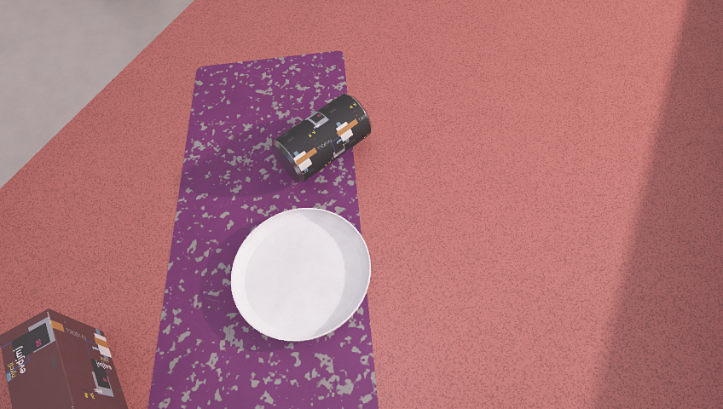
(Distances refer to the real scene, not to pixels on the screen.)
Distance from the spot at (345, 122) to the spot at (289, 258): 185 millimeters
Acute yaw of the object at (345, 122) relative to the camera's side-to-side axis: 41°
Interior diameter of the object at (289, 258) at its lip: 159 millimeters
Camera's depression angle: 60°
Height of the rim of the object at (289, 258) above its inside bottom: 14 millimeters
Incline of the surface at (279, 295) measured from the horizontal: 0°
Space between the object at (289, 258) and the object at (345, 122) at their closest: 37 millimeters
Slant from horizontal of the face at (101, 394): 90°
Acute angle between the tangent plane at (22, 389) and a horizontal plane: 0°
